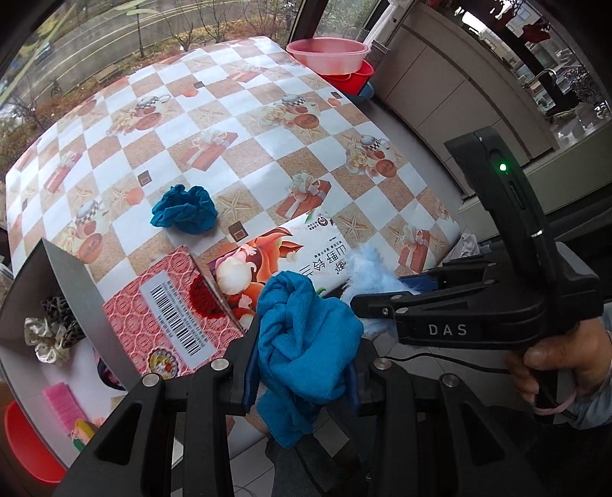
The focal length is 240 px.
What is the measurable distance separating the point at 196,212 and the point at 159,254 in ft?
0.256

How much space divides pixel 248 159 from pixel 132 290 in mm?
279

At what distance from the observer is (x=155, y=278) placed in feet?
0.429

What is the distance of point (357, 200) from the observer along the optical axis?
373 mm

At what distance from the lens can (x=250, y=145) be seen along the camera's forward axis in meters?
0.346

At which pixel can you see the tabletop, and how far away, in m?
(267, 133), 0.361 m

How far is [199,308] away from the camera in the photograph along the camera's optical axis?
135 mm

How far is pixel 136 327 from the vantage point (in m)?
0.120

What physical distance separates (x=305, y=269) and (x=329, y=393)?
18.2 centimetres

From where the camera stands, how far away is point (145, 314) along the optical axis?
0.406 ft

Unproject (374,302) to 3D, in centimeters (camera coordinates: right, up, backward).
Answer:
(5.3, -3.0, -16.2)

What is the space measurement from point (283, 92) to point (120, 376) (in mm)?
534

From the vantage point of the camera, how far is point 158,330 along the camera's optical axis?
0.406 ft

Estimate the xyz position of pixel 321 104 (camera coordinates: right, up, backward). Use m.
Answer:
(0.045, 0.328, -0.413)

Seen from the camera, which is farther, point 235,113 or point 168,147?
point 235,113

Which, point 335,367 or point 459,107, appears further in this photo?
point 459,107

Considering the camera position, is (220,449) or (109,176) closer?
(220,449)

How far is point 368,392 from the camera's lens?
69 mm

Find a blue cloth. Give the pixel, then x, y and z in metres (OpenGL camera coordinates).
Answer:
[306,340], at (0.002, -0.031, -0.088)

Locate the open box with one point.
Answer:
(72,290)
